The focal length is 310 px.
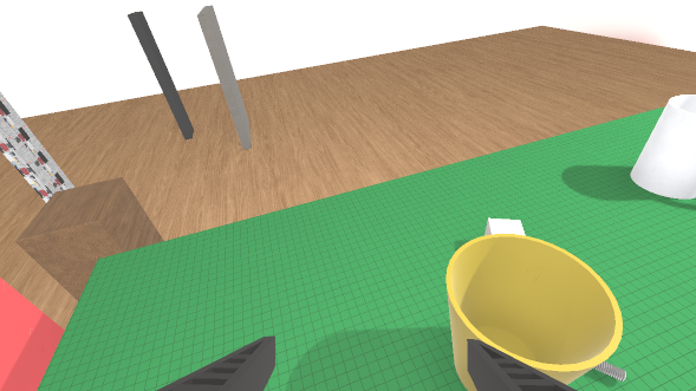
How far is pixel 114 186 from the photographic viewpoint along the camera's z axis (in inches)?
54.32

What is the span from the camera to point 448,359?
0.787ft

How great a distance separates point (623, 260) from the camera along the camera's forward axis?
0.291m

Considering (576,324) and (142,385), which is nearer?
(576,324)

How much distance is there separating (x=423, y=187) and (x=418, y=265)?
0.436 feet

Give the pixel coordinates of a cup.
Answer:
(531, 306)

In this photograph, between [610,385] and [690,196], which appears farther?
[690,196]

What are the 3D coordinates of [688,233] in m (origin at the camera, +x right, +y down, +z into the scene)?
(0.348, 0.038, 0.307)

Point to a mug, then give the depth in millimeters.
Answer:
[688, 147], 316 millimeters

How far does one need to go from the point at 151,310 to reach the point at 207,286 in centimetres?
5.1

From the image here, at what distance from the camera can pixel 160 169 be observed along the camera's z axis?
2426 mm

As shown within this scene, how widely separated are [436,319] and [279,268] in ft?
0.537

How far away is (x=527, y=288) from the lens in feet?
0.725

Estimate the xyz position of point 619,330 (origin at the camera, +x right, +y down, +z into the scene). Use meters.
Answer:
(0.136, 0.067, 0.153)

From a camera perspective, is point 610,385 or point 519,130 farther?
point 519,130

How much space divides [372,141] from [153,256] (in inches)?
85.61

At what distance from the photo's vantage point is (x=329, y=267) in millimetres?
324

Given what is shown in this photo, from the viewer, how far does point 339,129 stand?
8.752ft

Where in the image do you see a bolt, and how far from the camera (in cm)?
[611,371], 21.3 cm

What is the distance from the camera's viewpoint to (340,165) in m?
2.196
